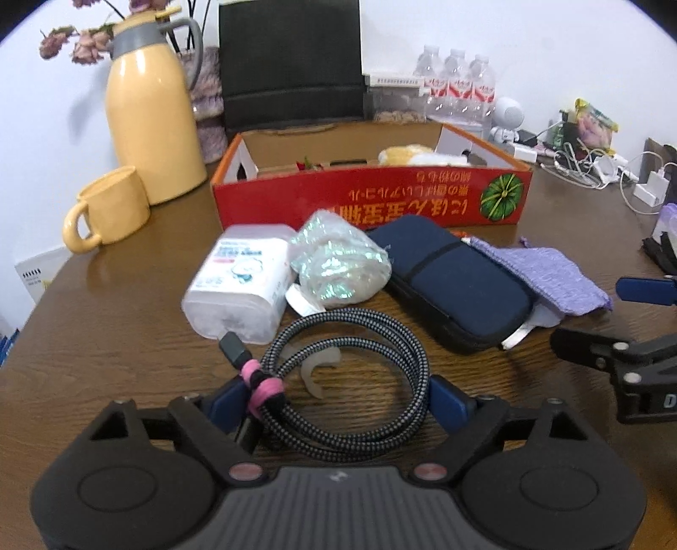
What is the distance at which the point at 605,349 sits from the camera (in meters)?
0.113

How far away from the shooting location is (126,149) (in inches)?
13.16

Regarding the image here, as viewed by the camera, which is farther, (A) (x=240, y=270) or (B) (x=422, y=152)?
(B) (x=422, y=152)

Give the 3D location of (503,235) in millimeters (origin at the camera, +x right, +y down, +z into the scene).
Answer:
(178, -76, 303)

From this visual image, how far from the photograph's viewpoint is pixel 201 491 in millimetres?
50

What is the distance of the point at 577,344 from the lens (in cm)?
13.3

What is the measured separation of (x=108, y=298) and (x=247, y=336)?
0.587 feet

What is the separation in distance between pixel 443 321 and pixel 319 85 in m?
0.493

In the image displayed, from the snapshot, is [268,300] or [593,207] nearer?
[268,300]

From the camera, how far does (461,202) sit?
0.288 m

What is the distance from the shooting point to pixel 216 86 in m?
0.440

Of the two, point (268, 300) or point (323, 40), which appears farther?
point (323, 40)

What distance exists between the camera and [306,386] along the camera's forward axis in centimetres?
17.6

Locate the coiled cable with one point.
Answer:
[345,381]

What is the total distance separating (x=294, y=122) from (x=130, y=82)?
30.6cm

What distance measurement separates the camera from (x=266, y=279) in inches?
7.40

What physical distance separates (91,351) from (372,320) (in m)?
0.231

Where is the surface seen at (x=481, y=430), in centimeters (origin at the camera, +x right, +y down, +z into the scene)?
(3.9, 3.5, 7.6)

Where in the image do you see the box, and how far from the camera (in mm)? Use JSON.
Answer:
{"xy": [372, 195], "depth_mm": 269}
